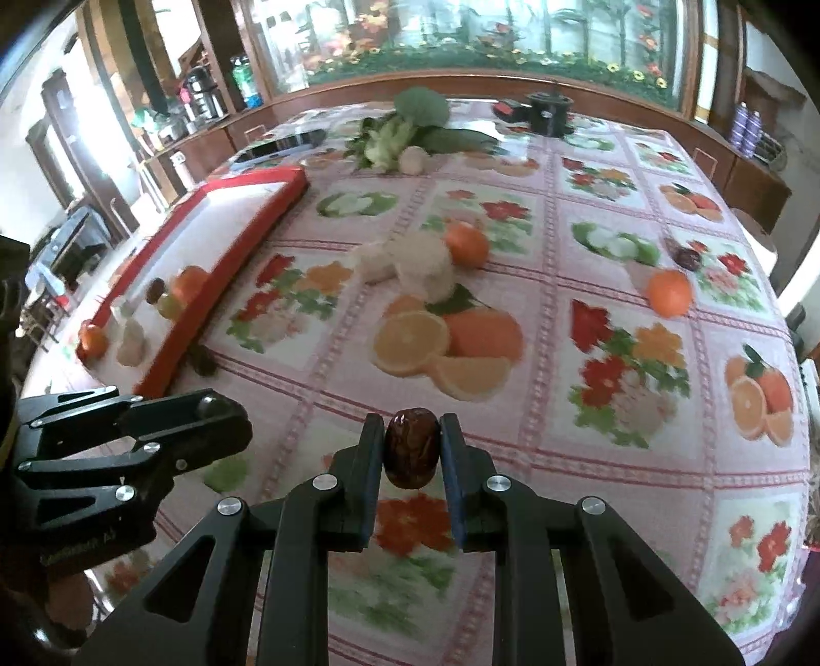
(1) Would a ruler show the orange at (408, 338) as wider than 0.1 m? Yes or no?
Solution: no
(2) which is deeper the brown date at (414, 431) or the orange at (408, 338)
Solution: the orange
